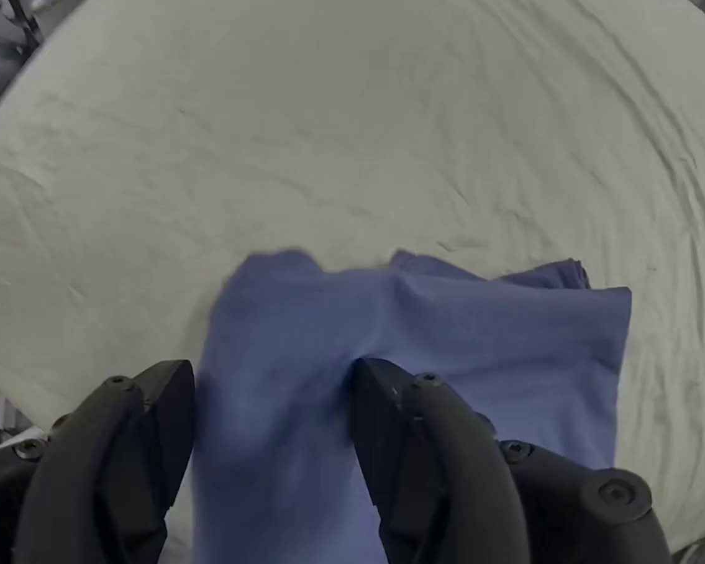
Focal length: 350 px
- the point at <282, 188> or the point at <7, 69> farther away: point at <7, 69>
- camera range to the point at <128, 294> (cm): 17.0
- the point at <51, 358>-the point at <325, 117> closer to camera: point at <51, 358>
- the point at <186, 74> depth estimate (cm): 21.0
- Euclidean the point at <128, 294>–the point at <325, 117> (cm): 16.9
